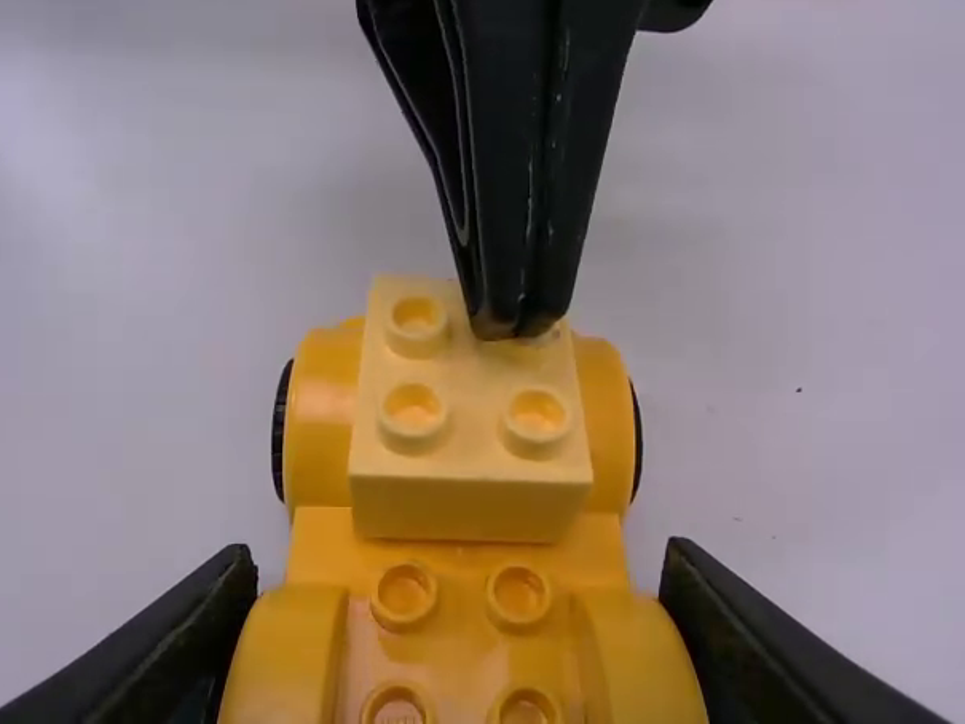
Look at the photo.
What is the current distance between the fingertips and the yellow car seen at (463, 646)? 1.2 cm
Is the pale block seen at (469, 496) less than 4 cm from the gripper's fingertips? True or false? True
